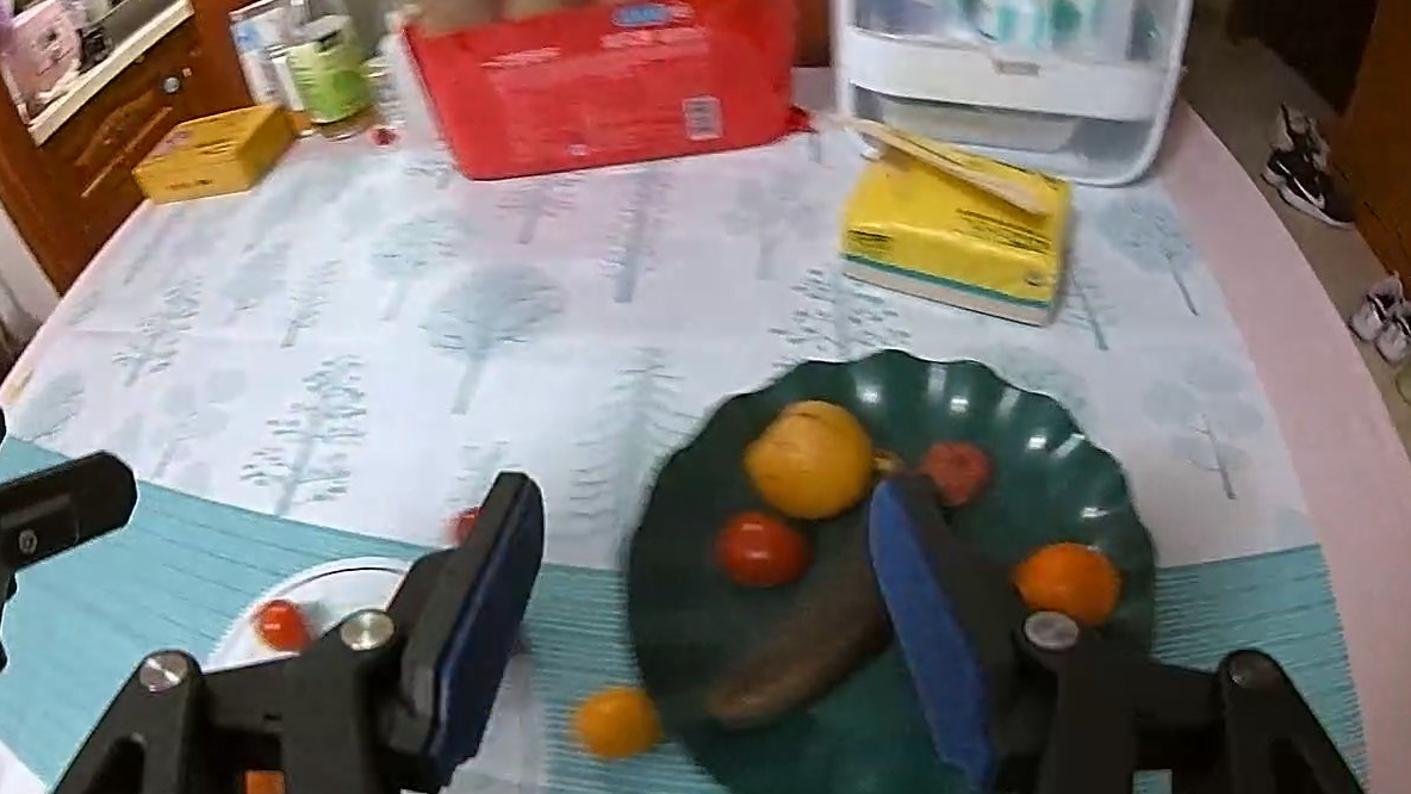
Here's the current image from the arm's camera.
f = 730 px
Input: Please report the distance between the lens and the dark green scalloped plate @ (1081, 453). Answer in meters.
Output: 0.315 m.
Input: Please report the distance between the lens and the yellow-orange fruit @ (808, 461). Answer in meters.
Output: 0.305 m.
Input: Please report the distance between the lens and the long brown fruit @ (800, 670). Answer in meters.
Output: 0.249 m.
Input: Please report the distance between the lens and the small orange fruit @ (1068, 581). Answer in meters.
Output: 0.250 m.
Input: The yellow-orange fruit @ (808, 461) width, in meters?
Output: 0.054 m.
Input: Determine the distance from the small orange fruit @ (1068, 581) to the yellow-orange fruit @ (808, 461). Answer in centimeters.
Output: 12.3 cm.
